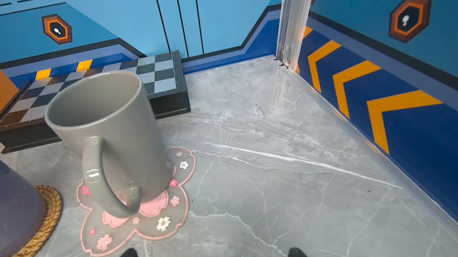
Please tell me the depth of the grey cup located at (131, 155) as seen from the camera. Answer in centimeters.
17.0 cm
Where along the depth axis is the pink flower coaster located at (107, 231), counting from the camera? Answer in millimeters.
206 mm
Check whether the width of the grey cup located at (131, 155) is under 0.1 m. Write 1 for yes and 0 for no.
1
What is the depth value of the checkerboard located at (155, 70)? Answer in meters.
0.356 m
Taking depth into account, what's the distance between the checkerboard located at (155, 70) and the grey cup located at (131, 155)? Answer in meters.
0.238 m
